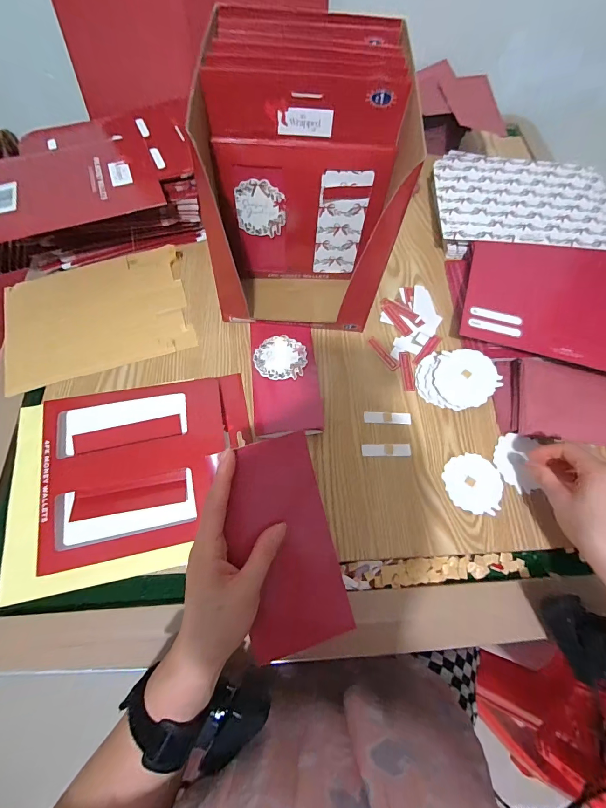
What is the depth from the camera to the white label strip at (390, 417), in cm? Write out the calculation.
Edge pixels: (363, 417), (411, 419)
Real span across the view: about 6.1 cm
Span in pixels = sqrt((411 - 363)^2 + (419 - 417)^2) = 48 px
Focal length: about 350 px
Depth = focal length * real span / span in pixels = 350 * 6.1 / 48 = 44.5 cm
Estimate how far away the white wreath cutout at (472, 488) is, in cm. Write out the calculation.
Edge pixels: (473, 453), (473, 515)
Real span across the view: about 7.3 cm
Span in pixels = 515 - 453 = 62 px
Depth = focal length * real span / span in pixels = 350 * 7.3 / 62 = 41.2 cm
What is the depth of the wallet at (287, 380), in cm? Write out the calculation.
Edge pixels: (281, 323), (287, 434)
Real span across the view: about 14.4 cm
Span in pixels = sqrt((287 - 281)^2 + (434 - 323)^2) = 111 px
Depth = focal length * real span / span in pixels = 350 * 14.4 / 111 = 45.4 cm
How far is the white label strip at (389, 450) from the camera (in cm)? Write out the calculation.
Edge pixels: (361, 450), (411, 450)
Real span across the view: about 6.1 cm
Span in pixels = 411 - 361 = 50 px
Depth = focal length * real span / span in pixels = 350 * 6.1 / 50 = 42.7 cm
